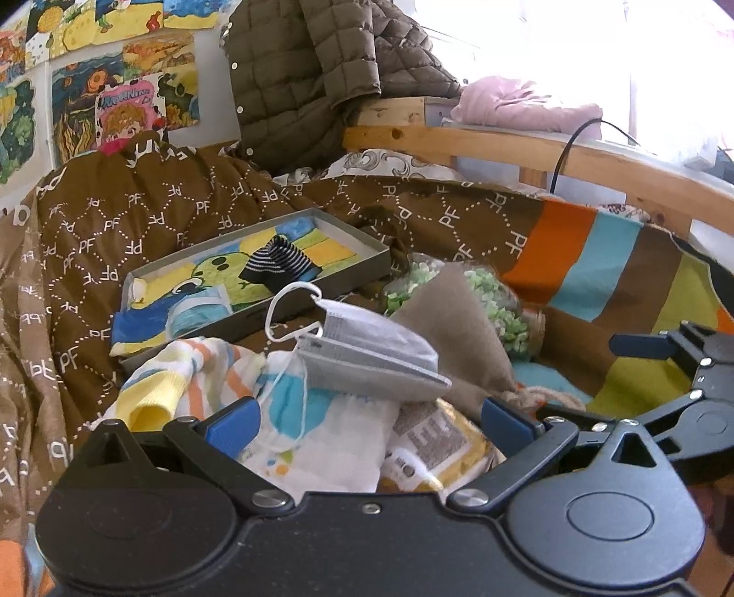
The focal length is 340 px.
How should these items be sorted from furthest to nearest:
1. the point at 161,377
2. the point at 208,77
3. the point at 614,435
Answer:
the point at 208,77 → the point at 161,377 → the point at 614,435

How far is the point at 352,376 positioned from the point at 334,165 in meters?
0.659

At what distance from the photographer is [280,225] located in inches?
23.14

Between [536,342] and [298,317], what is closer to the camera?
[536,342]

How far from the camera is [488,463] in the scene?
19.6 cm

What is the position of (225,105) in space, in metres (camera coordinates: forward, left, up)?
(0.968, 0.516, 0.753)

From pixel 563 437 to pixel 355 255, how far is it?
444 millimetres

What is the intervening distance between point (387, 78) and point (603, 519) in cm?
92.3

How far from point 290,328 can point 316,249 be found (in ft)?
0.684

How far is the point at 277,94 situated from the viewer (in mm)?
739

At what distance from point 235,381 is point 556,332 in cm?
29.4

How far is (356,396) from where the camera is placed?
214 millimetres

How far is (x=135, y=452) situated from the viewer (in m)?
0.067

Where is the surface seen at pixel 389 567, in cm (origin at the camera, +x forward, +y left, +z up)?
(4.3, -0.3, -3.9)

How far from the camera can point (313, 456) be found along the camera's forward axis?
188 millimetres

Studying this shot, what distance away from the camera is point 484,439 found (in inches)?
8.02

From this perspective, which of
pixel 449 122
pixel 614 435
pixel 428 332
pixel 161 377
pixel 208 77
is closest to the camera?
pixel 614 435

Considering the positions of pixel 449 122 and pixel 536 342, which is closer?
pixel 536 342

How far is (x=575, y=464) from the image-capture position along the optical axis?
81 mm

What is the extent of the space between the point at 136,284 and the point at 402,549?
57.3 centimetres

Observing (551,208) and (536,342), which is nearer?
(536,342)

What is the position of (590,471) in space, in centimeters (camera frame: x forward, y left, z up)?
(6.0, -4.9, -3.5)

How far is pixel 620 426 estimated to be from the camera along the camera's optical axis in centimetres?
8.0
